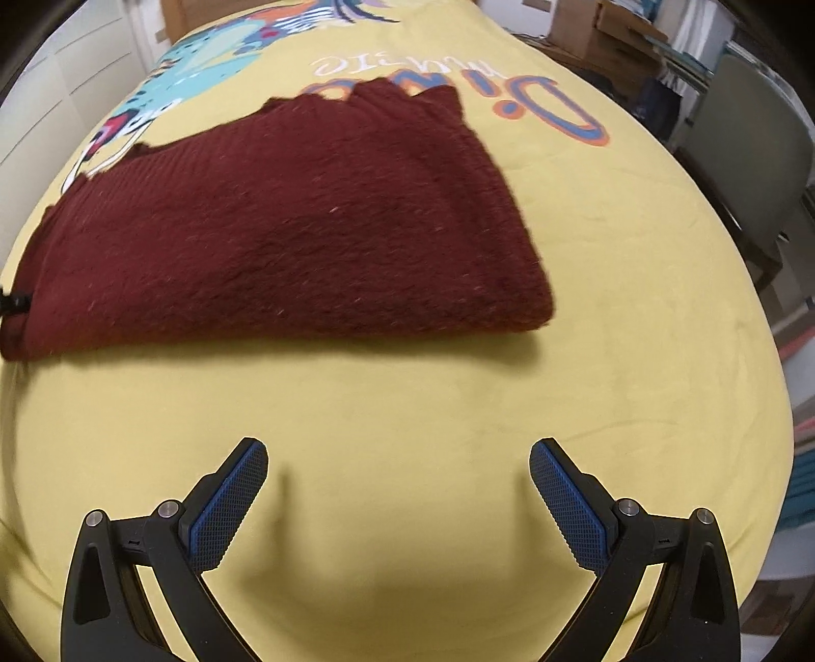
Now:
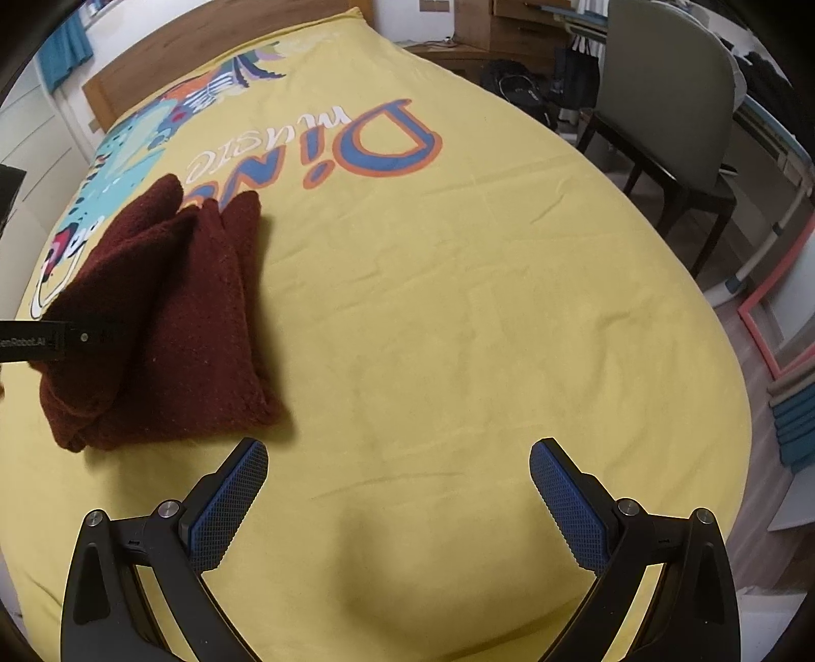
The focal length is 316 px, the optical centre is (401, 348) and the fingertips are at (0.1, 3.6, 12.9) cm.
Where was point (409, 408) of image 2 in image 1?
[645, 353]
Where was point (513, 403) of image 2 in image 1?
[702, 368]
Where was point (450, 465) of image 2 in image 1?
[671, 413]
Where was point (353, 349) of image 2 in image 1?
[598, 282]
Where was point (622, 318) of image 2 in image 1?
[744, 326]
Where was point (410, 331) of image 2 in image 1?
[639, 282]
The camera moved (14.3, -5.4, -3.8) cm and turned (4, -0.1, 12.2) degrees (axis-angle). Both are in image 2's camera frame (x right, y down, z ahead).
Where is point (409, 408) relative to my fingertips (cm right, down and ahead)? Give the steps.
Match in image 1: (645, 353)
Lens distortion: too large to triangulate
Estimated depth ≈ 18.6 cm
Right of the camera = (x - centre x) · depth / focal length = (409 - 401) · 18.6 / 316 = 0.5 cm
Down from the camera = (y - centre y) · depth / focal length = (408 - 348) · 18.6 / 316 = 3.5 cm
From the fingertips = (right, down, depth) - fingertips = (0.5, 3.5, 18.6) - (0.1, 3.6, 12.9) = (0.4, -0.1, 5.7) cm
Is that point where the fingertips would close? no
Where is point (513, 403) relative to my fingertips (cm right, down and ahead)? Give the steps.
Match in image 1: (702, 368)
Lens distortion: too large to triangulate
Estimated depth ≈ 18.2 cm
Right of the camera ≈ 6.8 cm
Down from the camera ≈ 3.3 cm
From the fingertips = (right, down, depth) - fingertips = (6.8, 3.3, 18.2) - (0.1, 3.6, 12.9) = (6.7, -0.3, 5.3) cm
Is that point where the fingertips would close? no
